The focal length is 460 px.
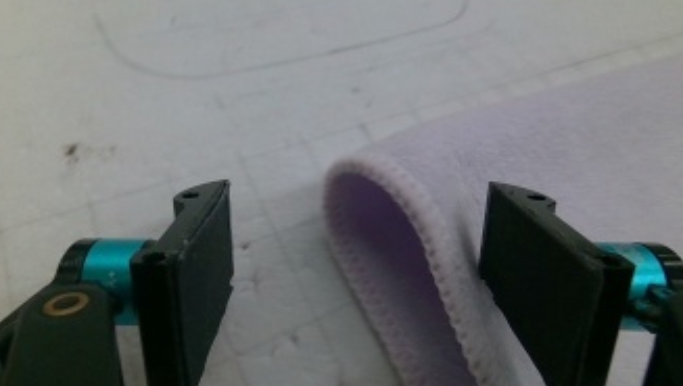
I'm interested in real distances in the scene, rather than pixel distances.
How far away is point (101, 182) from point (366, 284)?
71 mm

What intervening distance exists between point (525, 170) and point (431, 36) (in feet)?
0.22

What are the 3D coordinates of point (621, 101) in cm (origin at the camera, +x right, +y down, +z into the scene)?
(10.2, -3.4, 17.1)

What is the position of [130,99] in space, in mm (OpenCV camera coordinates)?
(-61, -27, 127)

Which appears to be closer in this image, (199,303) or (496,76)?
(199,303)

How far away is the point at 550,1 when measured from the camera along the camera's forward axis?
0.672 ft

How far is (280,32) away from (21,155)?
0.291 ft

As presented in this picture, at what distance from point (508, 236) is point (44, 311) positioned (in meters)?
0.08

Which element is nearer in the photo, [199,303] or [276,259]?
[199,303]

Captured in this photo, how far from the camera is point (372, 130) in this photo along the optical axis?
0.14 meters

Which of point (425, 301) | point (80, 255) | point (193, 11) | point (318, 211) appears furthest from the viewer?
point (193, 11)

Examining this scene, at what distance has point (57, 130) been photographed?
0.381ft

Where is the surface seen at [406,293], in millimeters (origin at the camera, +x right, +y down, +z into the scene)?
(13, 21, 96)

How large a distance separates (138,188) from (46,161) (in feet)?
0.08

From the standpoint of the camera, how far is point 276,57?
0.15m

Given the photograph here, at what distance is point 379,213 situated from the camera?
99mm

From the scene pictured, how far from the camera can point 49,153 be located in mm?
112

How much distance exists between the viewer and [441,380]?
0.290 feet

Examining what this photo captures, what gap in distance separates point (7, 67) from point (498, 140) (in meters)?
0.14

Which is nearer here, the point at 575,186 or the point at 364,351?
the point at 364,351

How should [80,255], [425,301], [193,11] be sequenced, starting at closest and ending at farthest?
[80,255] < [425,301] < [193,11]

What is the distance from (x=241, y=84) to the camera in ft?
0.46

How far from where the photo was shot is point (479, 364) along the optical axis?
3.29 inches
